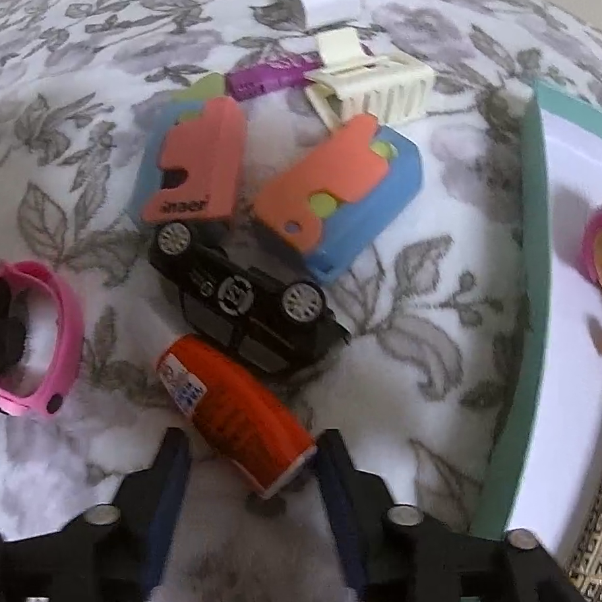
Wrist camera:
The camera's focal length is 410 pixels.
What's the minimum gripper opening that fits around the orange glue bottle?
Answer: 2.2 centimetres
Between the black toy car and the white clip seen at (390, 86), which is nearer the lens?
A: the black toy car B: the white clip
Answer: A
What's the depth of the orange glue bottle in this frame?
A: 16.9 centimetres B: 26.1 centimetres C: 7.1 centimetres D: 10.9 centimetres
Answer: D
From the black toy car seen at (275, 327), how far is the orange glue bottle seen at (242, 422)?
A: 2.8 centimetres B: 4.8 centimetres
Answer: A
